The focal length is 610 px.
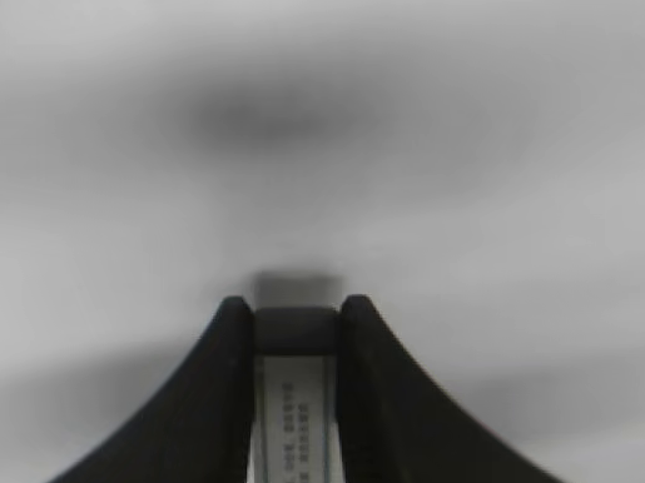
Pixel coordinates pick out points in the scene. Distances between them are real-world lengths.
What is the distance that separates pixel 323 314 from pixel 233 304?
0.017m

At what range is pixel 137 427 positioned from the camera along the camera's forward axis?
0.253ft

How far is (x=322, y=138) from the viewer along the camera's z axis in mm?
110

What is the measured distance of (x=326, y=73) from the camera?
10.5 centimetres

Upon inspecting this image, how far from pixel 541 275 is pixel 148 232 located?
0.255ft

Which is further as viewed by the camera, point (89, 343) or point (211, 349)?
point (89, 343)

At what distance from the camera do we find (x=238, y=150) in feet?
0.362

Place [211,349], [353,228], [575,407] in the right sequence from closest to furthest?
[211,349] → [353,228] → [575,407]

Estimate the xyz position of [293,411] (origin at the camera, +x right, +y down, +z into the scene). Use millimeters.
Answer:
(-6, 33, 120)

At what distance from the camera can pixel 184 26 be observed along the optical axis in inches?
3.96

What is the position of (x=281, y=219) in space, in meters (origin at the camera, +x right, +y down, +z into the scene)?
(-0.008, -0.004, 0.117)

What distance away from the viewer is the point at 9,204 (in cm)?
11.3

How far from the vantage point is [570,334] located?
13.1cm

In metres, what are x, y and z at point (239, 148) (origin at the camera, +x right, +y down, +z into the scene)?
(-0.015, -0.017, 0.110)

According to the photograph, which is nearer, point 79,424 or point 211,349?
point 211,349

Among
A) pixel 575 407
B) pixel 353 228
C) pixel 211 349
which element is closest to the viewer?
pixel 211 349

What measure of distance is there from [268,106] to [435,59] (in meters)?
0.030

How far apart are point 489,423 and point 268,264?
6.3cm

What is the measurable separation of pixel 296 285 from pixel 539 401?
61mm

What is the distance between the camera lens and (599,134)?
0.112 metres

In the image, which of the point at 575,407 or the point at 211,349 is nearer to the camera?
the point at 211,349

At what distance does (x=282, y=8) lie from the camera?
0.100 m
